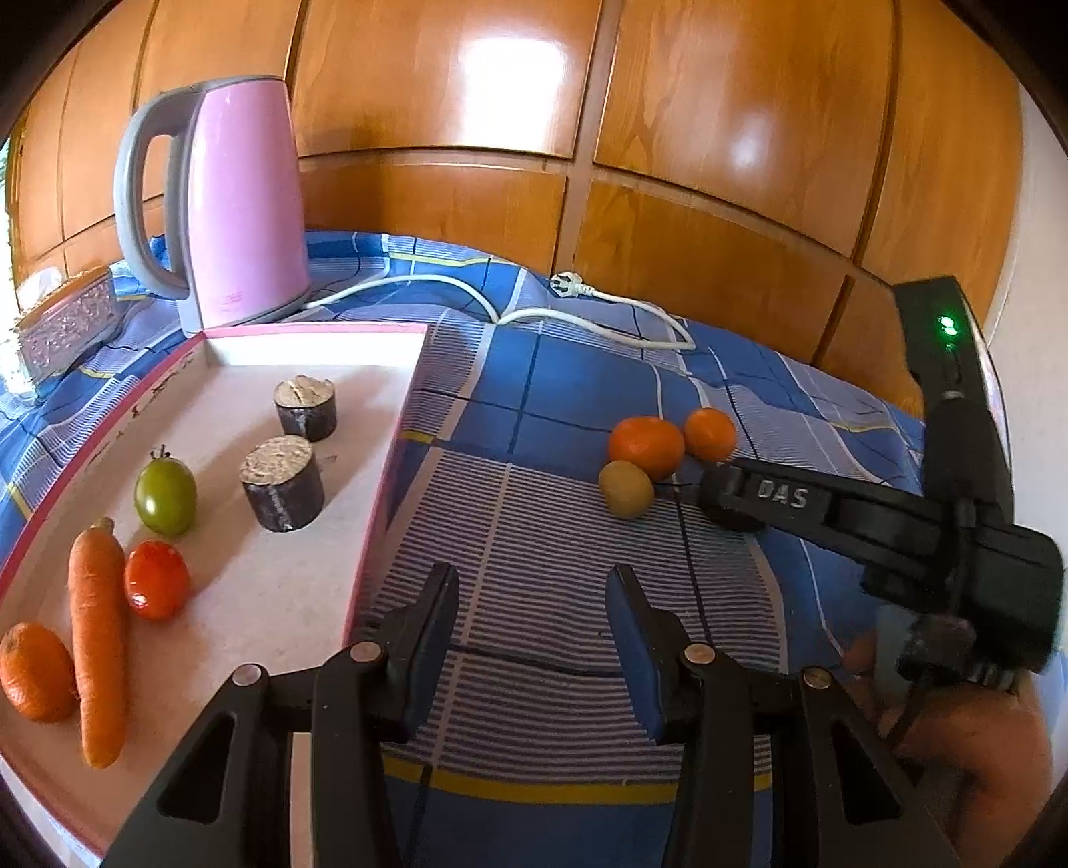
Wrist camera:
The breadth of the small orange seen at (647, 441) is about 4.0 centimetres.
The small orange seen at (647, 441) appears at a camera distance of 20.6 centimetres.
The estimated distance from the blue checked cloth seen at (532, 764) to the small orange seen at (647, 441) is 15.9 centimetres.
